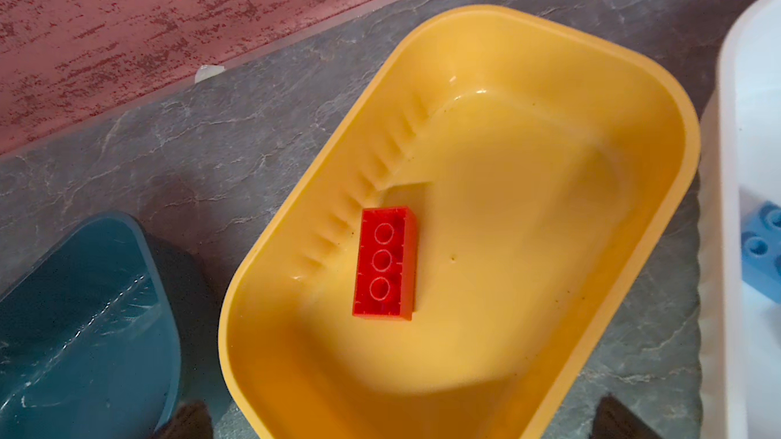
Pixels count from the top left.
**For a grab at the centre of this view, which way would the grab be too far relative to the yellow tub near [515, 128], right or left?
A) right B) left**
B

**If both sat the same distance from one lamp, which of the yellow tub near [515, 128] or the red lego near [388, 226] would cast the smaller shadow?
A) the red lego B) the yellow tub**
A

